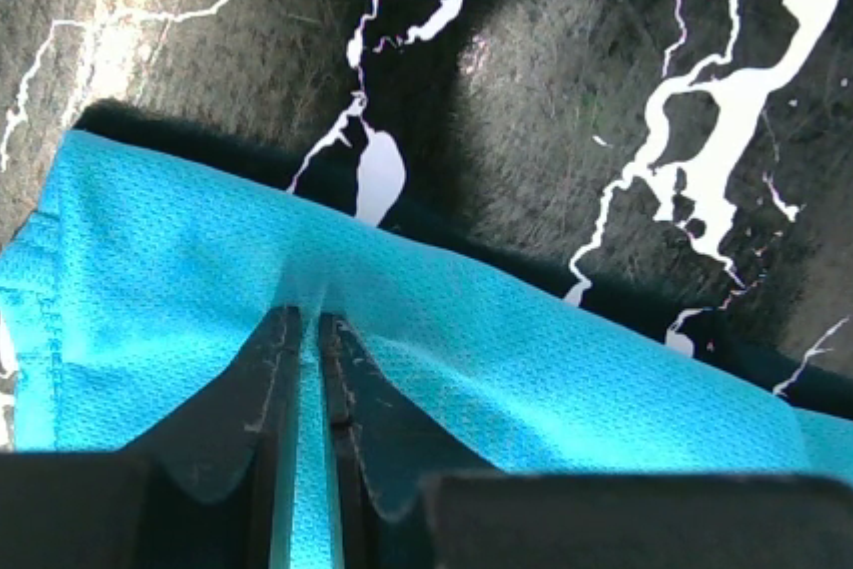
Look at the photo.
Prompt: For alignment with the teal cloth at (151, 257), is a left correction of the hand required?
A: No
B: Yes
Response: B

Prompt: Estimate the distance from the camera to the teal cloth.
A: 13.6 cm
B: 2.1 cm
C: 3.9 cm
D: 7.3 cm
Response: A

